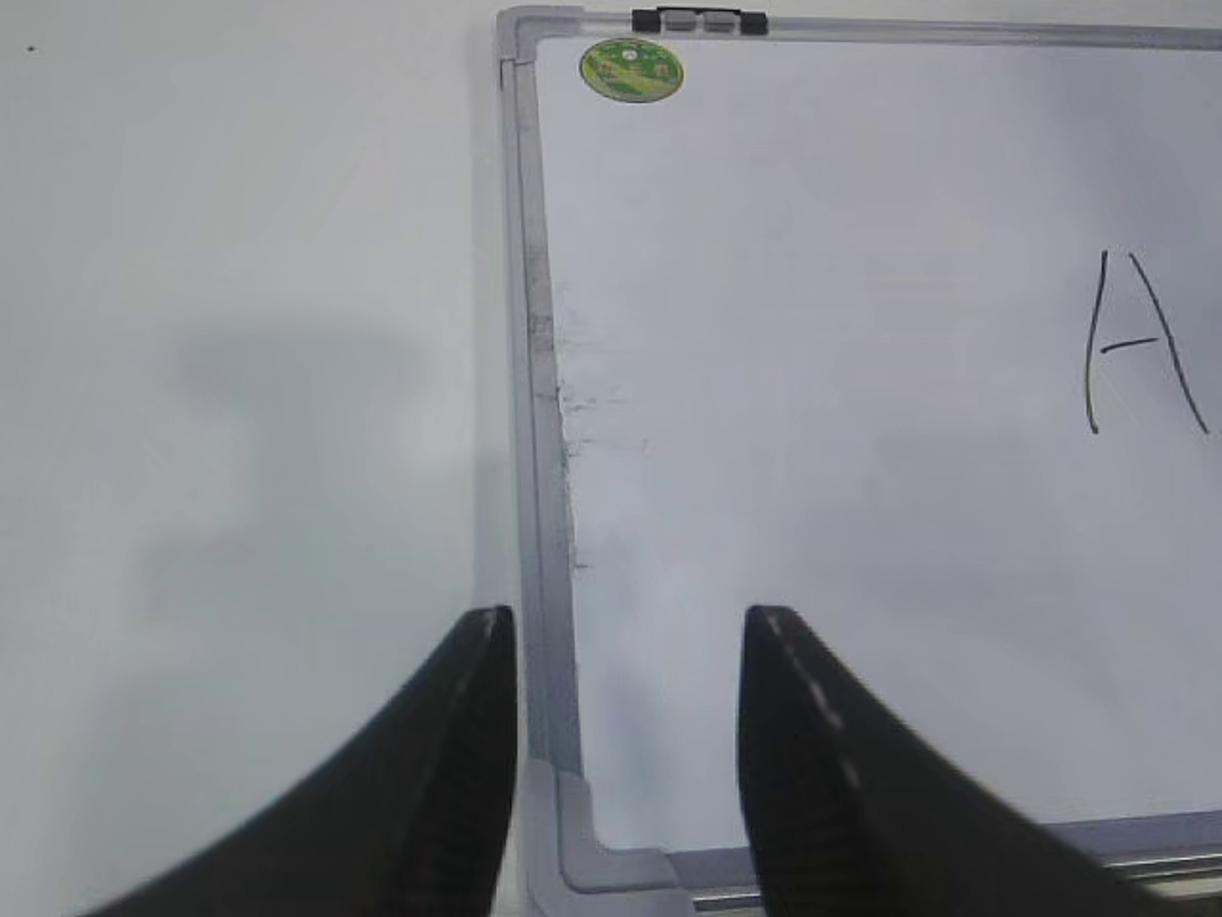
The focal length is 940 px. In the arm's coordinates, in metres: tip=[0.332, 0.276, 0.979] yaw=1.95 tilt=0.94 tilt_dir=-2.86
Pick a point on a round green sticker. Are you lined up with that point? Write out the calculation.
Round green sticker: pixel (621, 67)
Spot straight below the gripper: (540, 890)
Error right in the picture ≈ 0.025 m
Error up in the picture ≈ 0.397 m
Picture right, in the arm's axes = (cos(yaw), sin(yaw)) = (cos(1.95), sin(1.95)) = (-0.370, 0.929)
Picture up, in the arm's axes = (-sin(yaw), cos(yaw)) = (-0.929, -0.370)
Move = error right × picture right + error up × picture up = 0.025 × (-0.370, 0.929) + 0.397 × (-0.929, -0.370) = (-0.378, -0.124) m
Goal = tip + move = (0.332, 0.276) + (-0.378, -0.124) = (-0.046, 0.152) m
Length of the move = √((-0.378)² + (-0.124)²) = 0.398 m
Lined up (within 0.02 m)? 0.398 ≥ 0.02, so no
